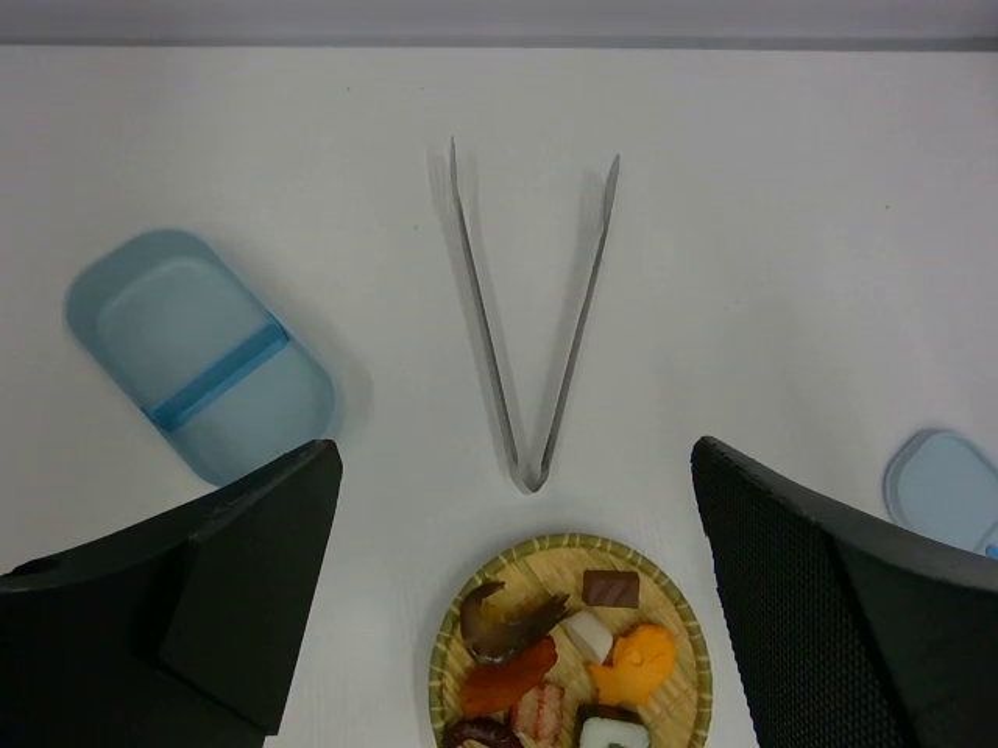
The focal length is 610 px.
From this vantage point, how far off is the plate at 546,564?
39.7 cm
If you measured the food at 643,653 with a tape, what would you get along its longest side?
5.9 cm
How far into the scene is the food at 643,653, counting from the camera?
37.7 cm
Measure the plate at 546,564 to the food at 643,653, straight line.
8.0 cm
